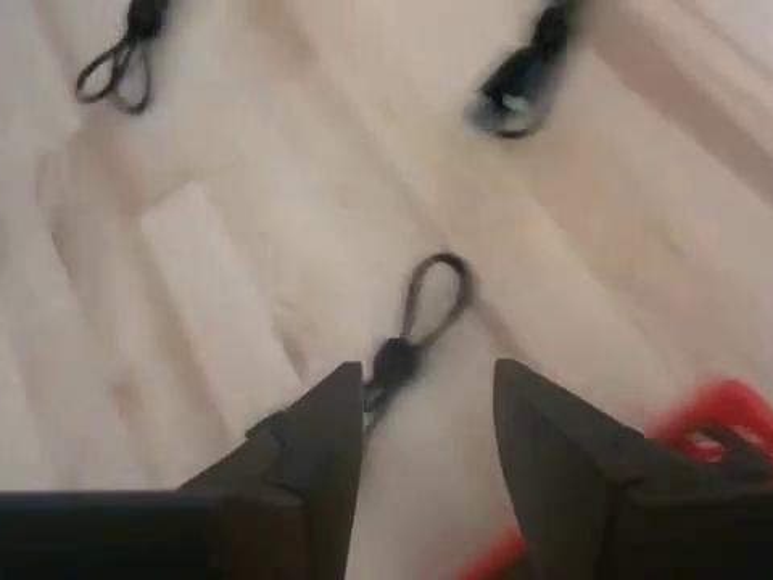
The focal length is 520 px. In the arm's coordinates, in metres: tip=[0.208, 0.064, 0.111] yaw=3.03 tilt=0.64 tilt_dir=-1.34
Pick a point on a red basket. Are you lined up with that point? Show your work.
Red basket: pixel (728, 405)
Spot straight below the gripper: (476, 403)
Gap right in the image ≈ 0.081 m
Gap up in the image ≈ -0.002 m
Image right, in the arm's axes = (cos(yaw), sin(yaw)) = (cos(3.03), sin(3.03)) = (-0.994, 0.111)
Image up, in the arm's axes = (-sin(yaw), cos(yaw)) = (-0.111, -0.994)
Move = gap right * image right + gap up * image up = 0.081 * (-0.994, 0.111) + (-0.002) * (-0.111, -0.994) = (-0.080, 0.011) m
Goal = tip + move = (0.208, 0.064) + (-0.080, 0.011) = (0.128, 0.075) m
Length of the move = sqrt((-0.080)^2 + 0.011^2) = 0.081 m
Lined up (within 0.02 m)? 0.081 >= 0.02, so no
